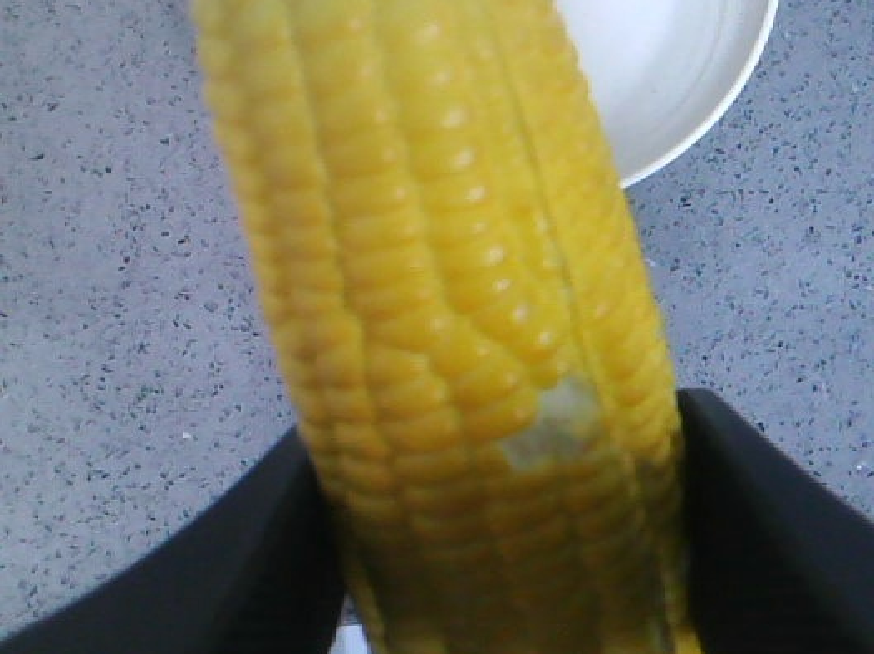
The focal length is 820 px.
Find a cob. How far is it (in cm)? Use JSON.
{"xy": [454, 291], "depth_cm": 8.3}
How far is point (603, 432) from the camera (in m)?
0.09
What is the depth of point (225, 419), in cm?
27.9
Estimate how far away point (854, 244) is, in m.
0.29
